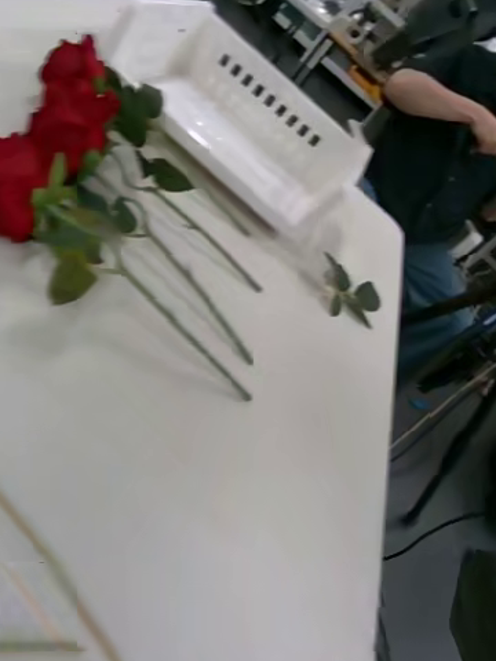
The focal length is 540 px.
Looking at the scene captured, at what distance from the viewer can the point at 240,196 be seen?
0.709 m

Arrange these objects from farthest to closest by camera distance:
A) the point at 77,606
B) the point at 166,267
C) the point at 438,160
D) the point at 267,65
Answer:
1. the point at 438,160
2. the point at 267,65
3. the point at 166,267
4. the point at 77,606

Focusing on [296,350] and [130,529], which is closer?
[130,529]

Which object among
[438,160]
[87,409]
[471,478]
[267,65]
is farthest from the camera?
[471,478]

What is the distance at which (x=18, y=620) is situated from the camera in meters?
0.284

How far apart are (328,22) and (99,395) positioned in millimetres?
2817

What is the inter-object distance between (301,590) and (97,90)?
1.734 feet

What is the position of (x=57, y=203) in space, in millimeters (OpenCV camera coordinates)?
(-155, -104, 429)

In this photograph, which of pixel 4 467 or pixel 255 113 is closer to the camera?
pixel 4 467

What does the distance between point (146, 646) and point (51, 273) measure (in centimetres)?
28.4

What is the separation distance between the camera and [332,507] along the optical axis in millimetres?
487

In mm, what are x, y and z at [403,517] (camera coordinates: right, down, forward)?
(515, 621, 1854)

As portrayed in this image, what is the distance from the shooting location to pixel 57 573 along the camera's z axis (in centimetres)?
30.9

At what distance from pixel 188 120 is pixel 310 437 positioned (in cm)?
52.0

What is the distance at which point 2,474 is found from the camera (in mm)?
323

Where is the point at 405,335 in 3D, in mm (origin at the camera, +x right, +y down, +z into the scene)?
(438, 12, 1526)

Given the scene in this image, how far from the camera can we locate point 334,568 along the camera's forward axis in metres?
0.445

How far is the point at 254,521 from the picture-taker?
0.422 metres

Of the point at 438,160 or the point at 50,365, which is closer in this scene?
the point at 50,365

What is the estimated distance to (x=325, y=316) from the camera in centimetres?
69.4

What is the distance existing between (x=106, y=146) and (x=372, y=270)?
51.4cm

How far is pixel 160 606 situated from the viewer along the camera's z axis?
33.7 cm

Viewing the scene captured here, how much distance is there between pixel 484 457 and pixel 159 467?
2395 millimetres
